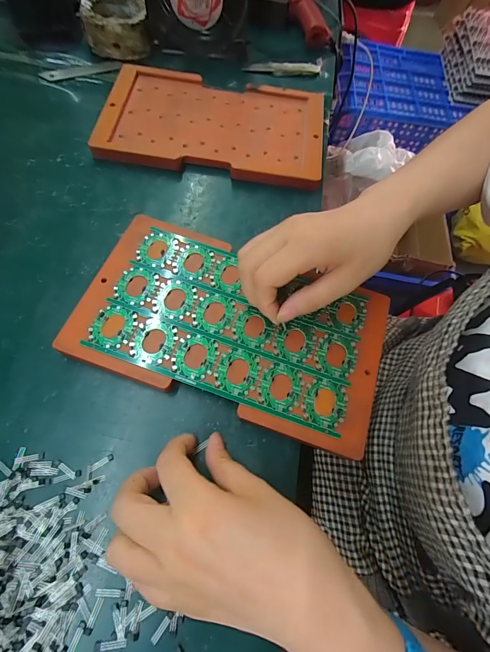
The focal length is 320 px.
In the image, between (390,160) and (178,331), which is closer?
(178,331)

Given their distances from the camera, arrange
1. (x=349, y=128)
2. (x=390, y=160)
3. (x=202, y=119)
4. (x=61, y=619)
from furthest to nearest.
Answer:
(x=349, y=128)
(x=390, y=160)
(x=202, y=119)
(x=61, y=619)

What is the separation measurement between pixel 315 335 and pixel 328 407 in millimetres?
57

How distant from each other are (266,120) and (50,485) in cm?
40.4

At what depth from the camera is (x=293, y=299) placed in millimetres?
234

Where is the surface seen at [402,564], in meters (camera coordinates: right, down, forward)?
(0.134, 0.203, 0.272)

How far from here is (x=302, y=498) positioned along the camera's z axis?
1.042 feet

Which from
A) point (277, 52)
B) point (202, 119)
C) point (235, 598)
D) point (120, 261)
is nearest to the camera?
point (235, 598)

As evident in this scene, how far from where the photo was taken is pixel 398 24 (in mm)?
1095

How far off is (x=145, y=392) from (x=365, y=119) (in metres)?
1.03

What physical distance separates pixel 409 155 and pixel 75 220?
31.57 inches

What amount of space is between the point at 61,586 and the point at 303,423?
0.18 metres

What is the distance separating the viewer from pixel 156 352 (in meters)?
0.24

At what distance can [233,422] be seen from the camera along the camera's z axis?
241 mm

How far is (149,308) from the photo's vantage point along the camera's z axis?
0.26 metres

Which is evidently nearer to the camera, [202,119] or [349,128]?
[202,119]

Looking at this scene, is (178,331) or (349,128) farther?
(349,128)

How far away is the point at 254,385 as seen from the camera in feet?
0.78

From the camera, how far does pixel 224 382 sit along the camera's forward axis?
23.8 cm

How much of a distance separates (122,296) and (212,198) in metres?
0.14

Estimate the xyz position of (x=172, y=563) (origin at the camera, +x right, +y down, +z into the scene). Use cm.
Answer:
(-3.6, 11.9, 16.1)

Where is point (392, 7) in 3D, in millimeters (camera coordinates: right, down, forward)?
(495, -1068, 1072)

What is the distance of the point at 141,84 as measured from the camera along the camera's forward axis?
36.7 centimetres
